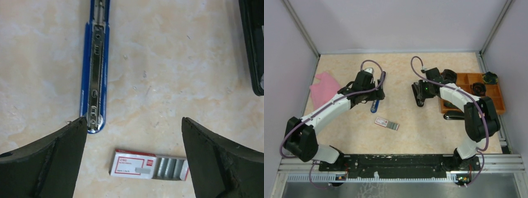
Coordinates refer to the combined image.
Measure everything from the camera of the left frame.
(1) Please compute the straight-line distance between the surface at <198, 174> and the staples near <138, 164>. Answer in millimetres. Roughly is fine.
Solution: 175
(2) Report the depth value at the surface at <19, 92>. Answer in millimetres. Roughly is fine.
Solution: 233
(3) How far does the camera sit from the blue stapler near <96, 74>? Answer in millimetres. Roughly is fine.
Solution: 224
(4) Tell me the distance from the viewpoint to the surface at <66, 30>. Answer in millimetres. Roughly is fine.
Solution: 235
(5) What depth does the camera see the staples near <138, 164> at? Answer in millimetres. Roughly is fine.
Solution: 273
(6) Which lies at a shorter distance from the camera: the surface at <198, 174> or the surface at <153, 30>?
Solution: surface at <198, 174>
